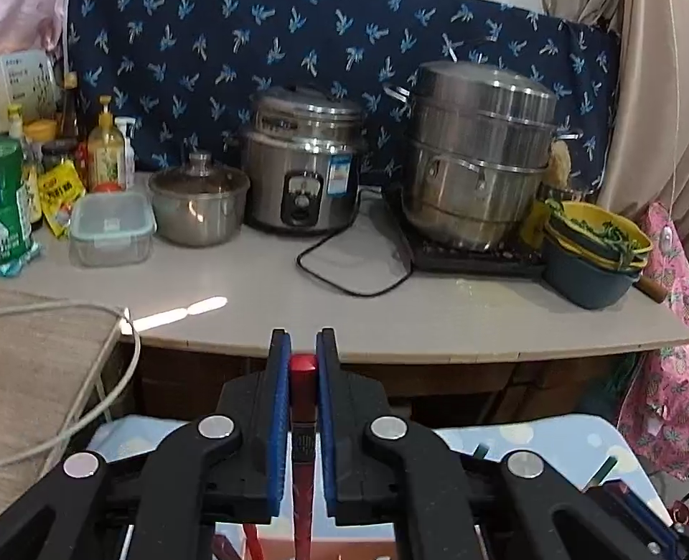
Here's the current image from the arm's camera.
**From the camera's point of view, is the rice cooker at (302,170) more than 0.4 metres away?
[A] No
[B] Yes**
B

**Estimate depth: the steamer pot at (478,163).
[A] 0.698 metres
[B] 0.066 metres
[C] 0.145 metres
[D] 0.318 metres**
A

**How far is the counter at (446,314) from me, looking through this camera?
[A] 1.357 metres
[B] 0.694 metres**
B

**Camera distance of the point at (11,446)?
[A] 0.215 metres
[B] 0.444 metres
[C] 0.309 metres**
C

**What's the z-distance of the point at (446,282) from the camera?
[A] 0.494 metres
[B] 0.783 metres**
B

**Distance from camera: which is greater, the point at (53,275) or the point at (654,332)?
[A] the point at (654,332)
[B] the point at (53,275)**
A

**Find the distance between the point at (141,90) and the camera.
[A] 0.930 metres
[B] 1.463 metres**
A

